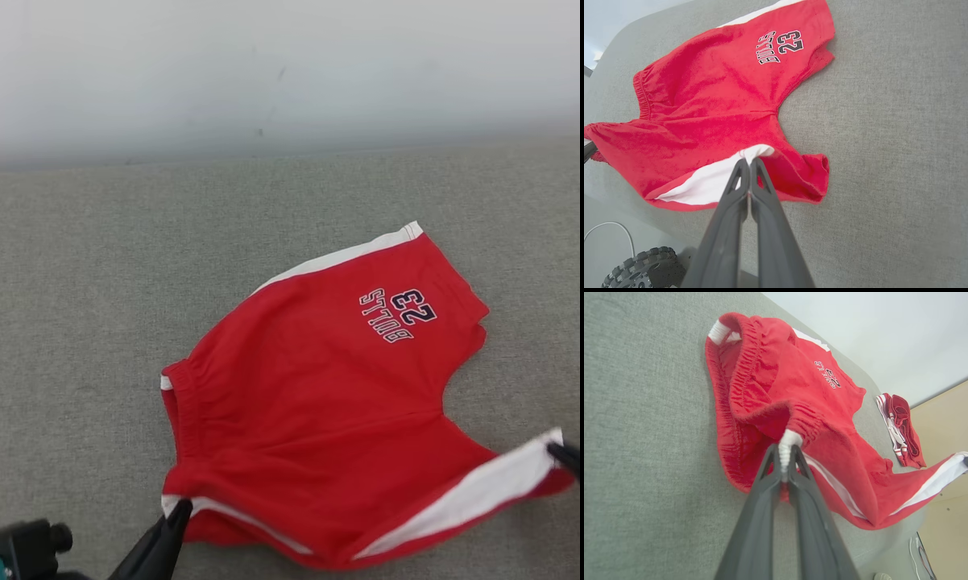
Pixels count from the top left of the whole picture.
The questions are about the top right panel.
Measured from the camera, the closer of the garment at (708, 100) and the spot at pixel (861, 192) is the spot at pixel (861, 192).
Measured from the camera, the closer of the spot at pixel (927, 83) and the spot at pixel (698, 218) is the spot at pixel (927, 83).
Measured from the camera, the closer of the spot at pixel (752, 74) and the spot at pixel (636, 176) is the spot at pixel (636, 176).
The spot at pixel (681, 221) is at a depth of 24.5 centimeters.
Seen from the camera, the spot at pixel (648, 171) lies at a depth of 21.4 centimeters.
